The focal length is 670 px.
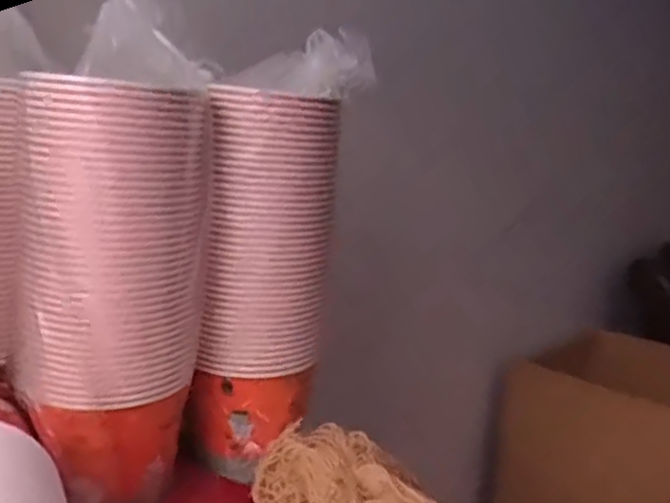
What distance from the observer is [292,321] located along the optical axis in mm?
731

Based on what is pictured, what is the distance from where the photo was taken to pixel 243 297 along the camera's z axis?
71.1 centimetres

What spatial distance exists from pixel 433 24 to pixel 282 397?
0.70 meters

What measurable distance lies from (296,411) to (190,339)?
0.16 m

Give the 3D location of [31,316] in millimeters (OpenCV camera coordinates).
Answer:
(-274, 59, 605)

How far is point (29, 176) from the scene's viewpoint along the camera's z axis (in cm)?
59.6

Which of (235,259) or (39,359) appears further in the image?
(235,259)

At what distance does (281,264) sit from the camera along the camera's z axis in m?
0.71

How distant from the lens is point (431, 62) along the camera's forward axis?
123.7 centimetres

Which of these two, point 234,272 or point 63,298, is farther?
point 234,272

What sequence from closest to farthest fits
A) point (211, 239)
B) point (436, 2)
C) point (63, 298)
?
1. point (63, 298)
2. point (211, 239)
3. point (436, 2)

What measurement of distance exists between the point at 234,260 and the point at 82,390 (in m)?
0.19

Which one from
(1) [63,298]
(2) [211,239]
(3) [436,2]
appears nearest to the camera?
(1) [63,298]

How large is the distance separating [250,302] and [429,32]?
689 millimetres

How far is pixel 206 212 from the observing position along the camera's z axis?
2.237 feet

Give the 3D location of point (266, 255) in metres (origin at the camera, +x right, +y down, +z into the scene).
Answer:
(-0.073, 0.005, 0.708)

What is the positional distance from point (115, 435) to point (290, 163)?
31.5 centimetres

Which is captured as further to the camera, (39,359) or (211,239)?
(211,239)

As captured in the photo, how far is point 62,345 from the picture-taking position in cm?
61.1

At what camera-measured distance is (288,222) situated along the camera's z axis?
2.312ft

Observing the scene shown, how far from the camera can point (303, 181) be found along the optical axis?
70.0 cm

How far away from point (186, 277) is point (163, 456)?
18.6 cm

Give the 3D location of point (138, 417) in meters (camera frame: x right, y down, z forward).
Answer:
(-0.192, 0.162, 0.654)
